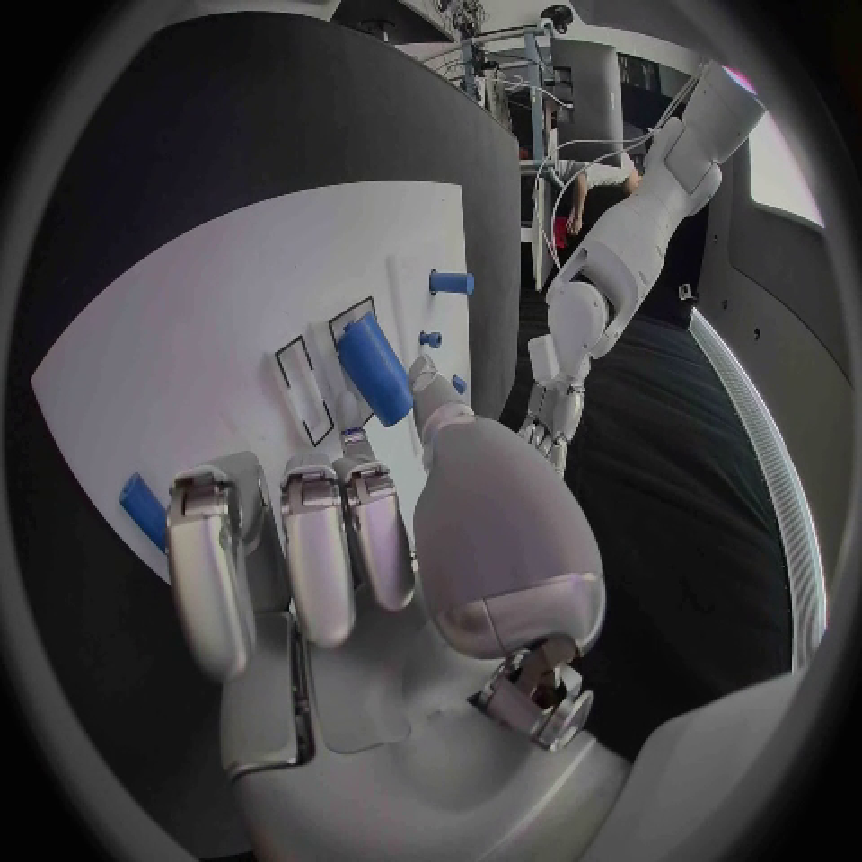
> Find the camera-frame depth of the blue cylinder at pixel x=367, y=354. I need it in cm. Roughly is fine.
About 15 centimeters.
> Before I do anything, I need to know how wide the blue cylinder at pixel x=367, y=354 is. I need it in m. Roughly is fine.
About 0.03 meters.
